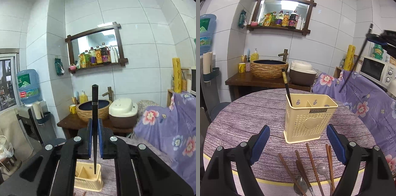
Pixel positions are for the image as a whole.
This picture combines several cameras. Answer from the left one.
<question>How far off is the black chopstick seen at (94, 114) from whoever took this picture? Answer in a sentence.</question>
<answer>The range from the camera to the black chopstick seen at (94, 114) is 11 cm.</answer>
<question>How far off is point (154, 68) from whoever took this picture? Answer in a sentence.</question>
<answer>The range from the camera to point (154, 68) is 91 cm.</answer>
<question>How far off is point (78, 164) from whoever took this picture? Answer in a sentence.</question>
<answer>The range from the camera to point (78, 164) is 28 cm.</answer>
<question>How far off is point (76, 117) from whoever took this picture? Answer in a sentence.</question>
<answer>The range from the camera to point (76, 117) is 106 cm.</answer>
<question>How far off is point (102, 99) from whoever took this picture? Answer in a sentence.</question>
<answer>The range from the camera to point (102, 99) is 120 cm.</answer>
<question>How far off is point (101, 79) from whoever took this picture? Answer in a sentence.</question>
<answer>The range from the camera to point (101, 79) is 115 cm.</answer>
